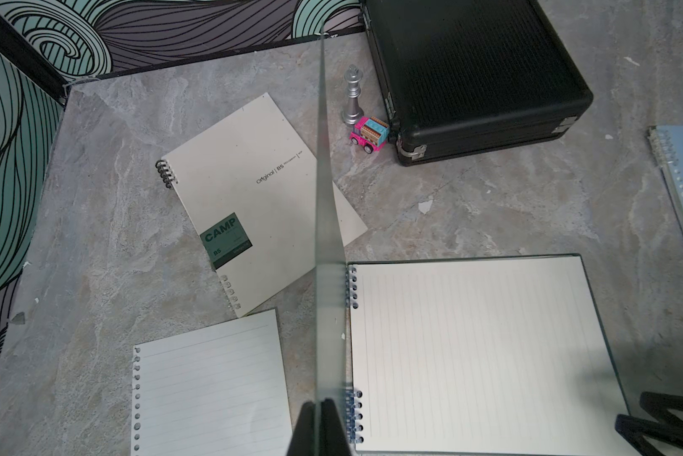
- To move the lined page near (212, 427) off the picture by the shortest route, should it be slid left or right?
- Left
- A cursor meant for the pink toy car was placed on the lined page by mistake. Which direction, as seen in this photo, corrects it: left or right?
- Right
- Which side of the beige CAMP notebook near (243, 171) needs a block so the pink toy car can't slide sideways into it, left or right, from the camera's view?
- Right
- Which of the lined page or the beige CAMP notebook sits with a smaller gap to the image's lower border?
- The lined page
